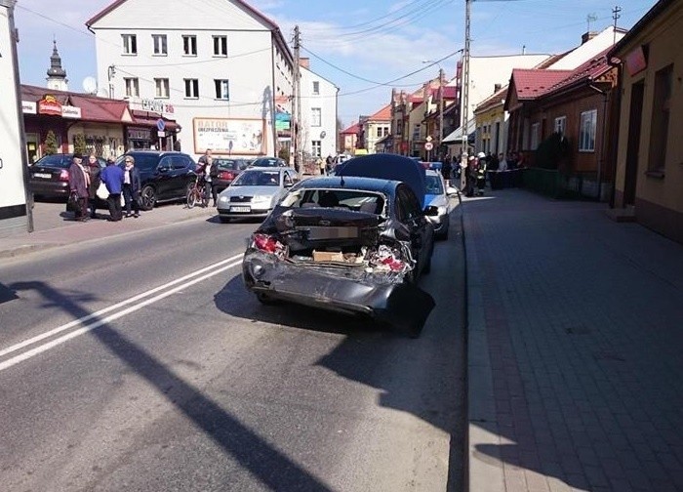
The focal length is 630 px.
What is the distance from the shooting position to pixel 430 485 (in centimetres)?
366

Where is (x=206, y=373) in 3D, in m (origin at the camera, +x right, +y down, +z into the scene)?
(-1.15, 1.08, 5.34)

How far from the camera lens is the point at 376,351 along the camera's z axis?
611 centimetres

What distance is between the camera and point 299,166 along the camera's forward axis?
46.6m

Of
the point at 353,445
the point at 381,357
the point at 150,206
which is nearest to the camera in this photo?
the point at 353,445

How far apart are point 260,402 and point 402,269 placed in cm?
234

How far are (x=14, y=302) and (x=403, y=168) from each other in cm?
894

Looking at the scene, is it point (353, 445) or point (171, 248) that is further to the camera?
point (171, 248)

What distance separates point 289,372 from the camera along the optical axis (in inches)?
215

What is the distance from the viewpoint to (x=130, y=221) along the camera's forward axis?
687 inches

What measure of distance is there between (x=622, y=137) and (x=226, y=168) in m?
14.7

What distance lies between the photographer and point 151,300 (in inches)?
310

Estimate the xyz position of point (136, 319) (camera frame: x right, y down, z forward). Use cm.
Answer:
(-226, 81, 694)

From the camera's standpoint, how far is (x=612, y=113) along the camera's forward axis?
63.8ft

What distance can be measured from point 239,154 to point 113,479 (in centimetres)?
4695

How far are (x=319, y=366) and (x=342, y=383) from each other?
0.43m

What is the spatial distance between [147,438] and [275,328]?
108 inches

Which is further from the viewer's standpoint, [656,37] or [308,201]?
[656,37]

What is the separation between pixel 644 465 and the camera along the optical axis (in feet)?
11.7

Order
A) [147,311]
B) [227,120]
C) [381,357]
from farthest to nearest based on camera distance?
1. [227,120]
2. [147,311]
3. [381,357]

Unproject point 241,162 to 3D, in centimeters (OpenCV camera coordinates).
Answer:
(-425, -354, 2675)

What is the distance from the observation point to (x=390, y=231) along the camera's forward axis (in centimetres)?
667

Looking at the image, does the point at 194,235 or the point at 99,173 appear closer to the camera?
the point at 194,235
